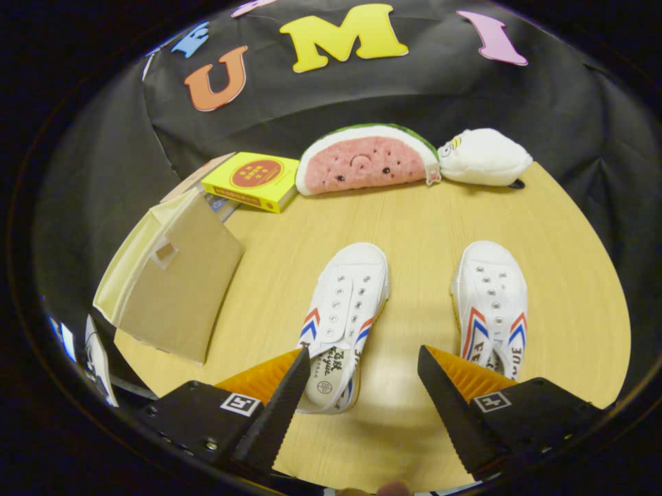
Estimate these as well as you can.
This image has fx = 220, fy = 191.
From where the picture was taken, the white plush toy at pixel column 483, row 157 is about three hundred millimetres away.
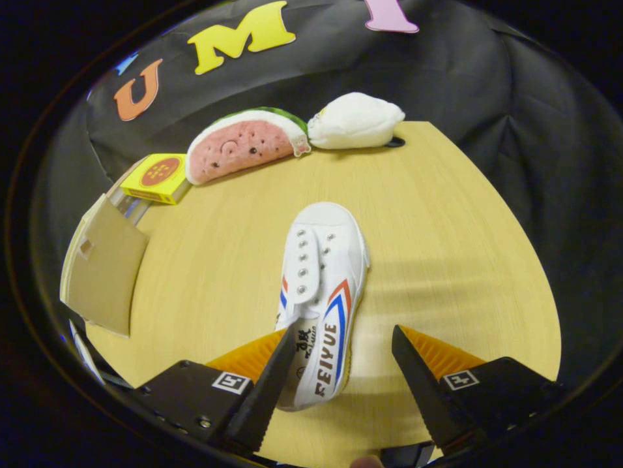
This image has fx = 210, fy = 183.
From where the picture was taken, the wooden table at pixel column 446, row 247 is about two hundred one millimetres away.
